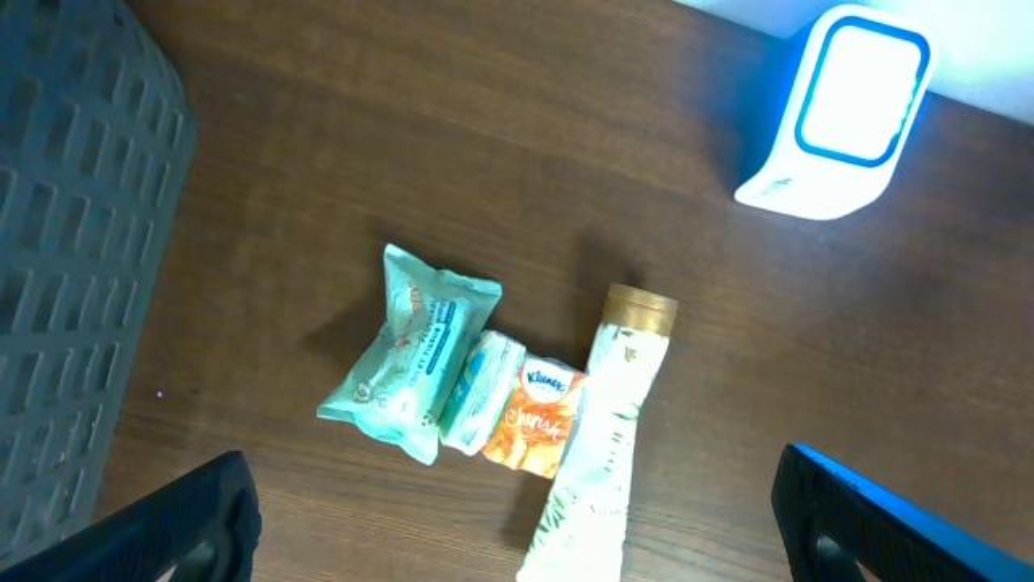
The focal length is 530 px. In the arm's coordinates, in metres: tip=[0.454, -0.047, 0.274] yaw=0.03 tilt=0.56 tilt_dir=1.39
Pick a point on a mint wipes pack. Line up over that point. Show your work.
Mint wipes pack: at (390, 396)
Spot straight below the gripper: (467, 380)
Error right in the image: about -0.046 m
Error up in the image: about -0.010 m
Image right, in the arm's axes = (cos(yaw), sin(yaw)) = (cos(0.03), sin(0.03)) = (1.000, 0.030)
Image up, in the arm's axes = (-sin(yaw), cos(yaw)) = (-0.030, 1.000)
Move = error right * image right + error up * image up = -0.046 * (1.000, 0.030) + (-0.010) * (-0.030, 1.000) = (-0.046, -0.011) m
New position = tip + move = (0.454, -0.047) + (-0.046, -0.011) = (0.408, -0.058) m
Length of the move = sqrt((-0.046)^2 + (-0.011)^2) = 0.047 m
Lined up already (within 0.02 m)? 0.047 >= 0.02, so no
